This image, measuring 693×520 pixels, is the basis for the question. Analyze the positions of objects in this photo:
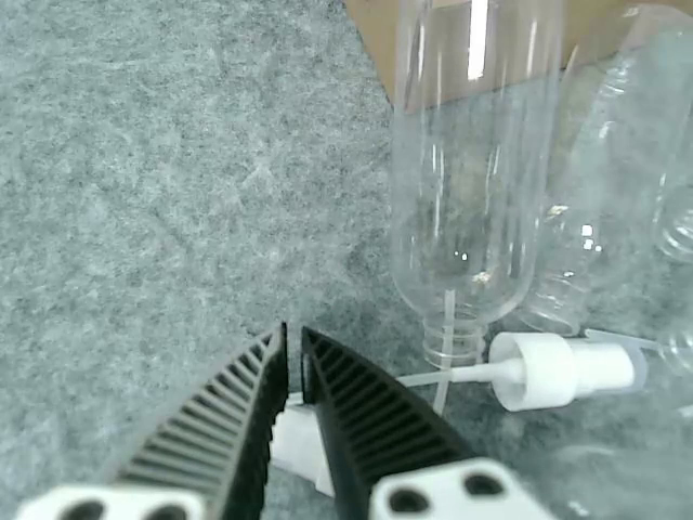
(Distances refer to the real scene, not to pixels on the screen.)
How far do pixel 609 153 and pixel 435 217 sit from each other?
6.1cm

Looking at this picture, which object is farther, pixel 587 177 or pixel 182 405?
pixel 587 177

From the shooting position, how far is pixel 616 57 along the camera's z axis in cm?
16.8

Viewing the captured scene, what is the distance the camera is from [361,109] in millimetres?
168

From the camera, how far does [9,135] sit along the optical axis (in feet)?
0.564

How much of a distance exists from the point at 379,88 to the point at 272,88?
38 mm

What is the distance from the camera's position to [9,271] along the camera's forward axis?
6.26 inches

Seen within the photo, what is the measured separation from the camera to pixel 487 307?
0.150m

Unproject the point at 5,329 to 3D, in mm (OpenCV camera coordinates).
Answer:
(-107, 21, 154)

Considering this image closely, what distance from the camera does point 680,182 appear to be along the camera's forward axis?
158 millimetres

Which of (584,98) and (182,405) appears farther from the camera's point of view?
(584,98)

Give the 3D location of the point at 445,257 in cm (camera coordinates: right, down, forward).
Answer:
(3.1, -0.2, 15.3)

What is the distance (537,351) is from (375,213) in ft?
0.210

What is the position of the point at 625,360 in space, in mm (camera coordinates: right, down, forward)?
(76, 26, 133)

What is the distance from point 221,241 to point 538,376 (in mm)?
103

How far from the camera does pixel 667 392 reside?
14.2 centimetres

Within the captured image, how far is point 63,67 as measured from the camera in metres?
0.178

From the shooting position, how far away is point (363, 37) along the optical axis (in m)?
0.176

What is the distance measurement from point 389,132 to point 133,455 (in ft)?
0.405

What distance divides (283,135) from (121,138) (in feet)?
0.184
